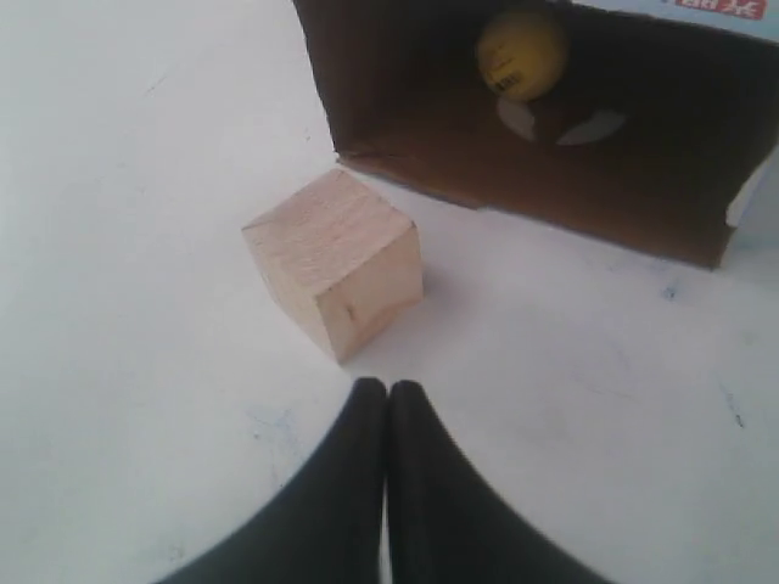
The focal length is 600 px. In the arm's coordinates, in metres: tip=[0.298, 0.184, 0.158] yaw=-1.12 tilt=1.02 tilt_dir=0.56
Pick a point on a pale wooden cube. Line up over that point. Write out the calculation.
Pale wooden cube: at (334, 259)
Spot straight below the gripper: (446, 582)
Offset right in the picture ≈ -0.040 m
Offset up in the picture ≈ 0.120 m
Picture right, in the arm's axes = (cos(yaw), sin(yaw)) = (cos(-1.12), sin(-1.12)) = (0.436, -0.900)
Picture up, in the arm's axes = (-sin(yaw), cos(yaw)) = (0.900, 0.436)
Move = offset right × picture right + offset up × picture up = -0.040 × (0.436, -0.900) + 0.120 × (0.900, 0.436) = (0.091, 0.088) m
New position = tip + move = (0.298, 0.184) + (0.091, 0.088) = (0.389, 0.272) m
Length of the move = √(0.091² + 0.088²) = 0.127 m
Already lined up (within 0.02 m)? 0.127 ≥ 0.02, so no
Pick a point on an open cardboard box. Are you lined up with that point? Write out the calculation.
Open cardboard box: at (633, 184)
Spot straight below the gripper: (446, 582)
Offset right in the picture ≈ 0.122 m
Offset up in the picture ≈ 0.211 m
Picture right, in the arm's axes = (cos(yaw), sin(yaw)) = (cos(-1.12), sin(-1.12)) = (0.436, -0.900)
Picture up, in the arm's axes = (-sin(yaw), cos(yaw)) = (0.900, 0.436)
Move = offset right × picture right + offset up × picture up = 0.122 × (0.436, -0.900) + 0.211 × (0.900, 0.436) = (0.243, -0.018) m
New position = tip + move = (0.298, 0.184) + (0.243, -0.018) = (0.541, 0.166) m
Length of the move = √(0.243² + (-0.018)²) = 0.244 m
Lined up (within 0.02 m)? 0.244 ≥ 0.02, so no
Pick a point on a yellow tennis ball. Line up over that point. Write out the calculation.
Yellow tennis ball: at (521, 54)
Spot straight below the gripper: (446, 582)
Offset right in the picture ≈ 0.069 m
Offset up in the picture ≈ 0.307 m
Picture right, in the arm's axes = (cos(yaw), sin(yaw)) = (cos(-1.12), sin(-1.12)) = (0.436, -0.900)
Picture up, in the arm's axes = (-sin(yaw), cos(yaw)) = (0.900, 0.436)
Move = offset right × picture right + offset up × picture up = 0.069 × (0.436, -0.900) + 0.307 × (0.900, 0.436) = (0.306, 0.072) m
New position = tip + move = (0.298, 0.184) + (0.306, 0.072) = (0.604, 0.256) m
Length of the move = √(0.306² + 0.072²) = 0.314 m
Already lined up (within 0.02 m)? 0.314 ≥ 0.02, so no
